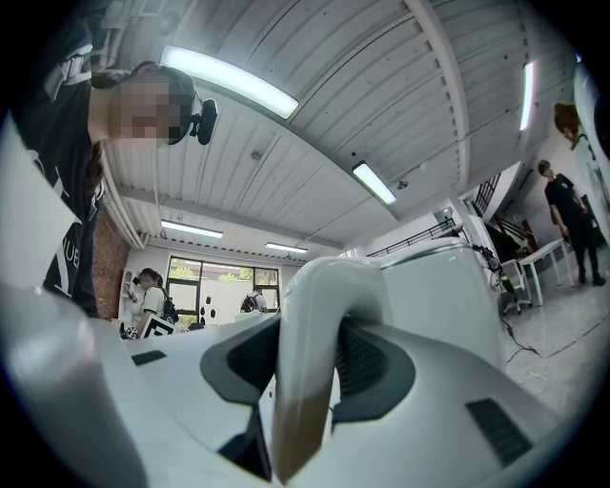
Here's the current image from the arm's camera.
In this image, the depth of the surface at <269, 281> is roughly 16.0 ft.
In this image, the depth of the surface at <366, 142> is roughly 5.3 ft.
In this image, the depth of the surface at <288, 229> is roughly 11.1 ft.
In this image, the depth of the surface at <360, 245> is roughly 13.7 ft.
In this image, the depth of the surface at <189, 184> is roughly 5.9 ft.
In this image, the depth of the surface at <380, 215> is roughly 10.7 ft.
